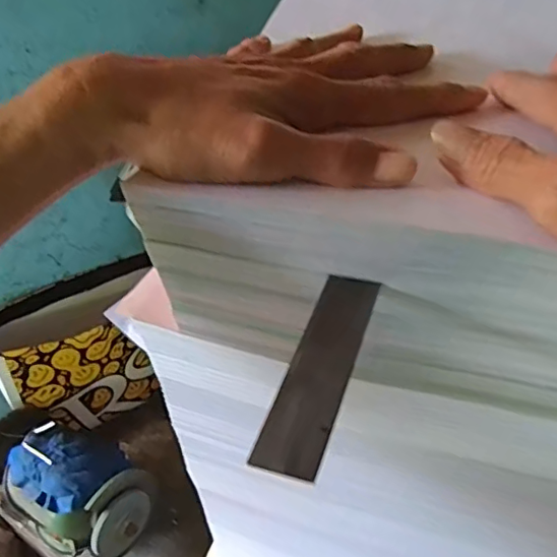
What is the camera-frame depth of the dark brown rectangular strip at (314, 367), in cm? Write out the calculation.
Edge pixels: (352, 279), (279, 475)
True span across the line of sight ~ 7.7 cm
Span in pixels = sqrt((352 - 279)**2 + (475 - 279)**2) = 209 px
Focal length ~ 570 px
Distance = focal length * true span / span in pixels = 570 * 7.7 / 209 = 21.0 cm
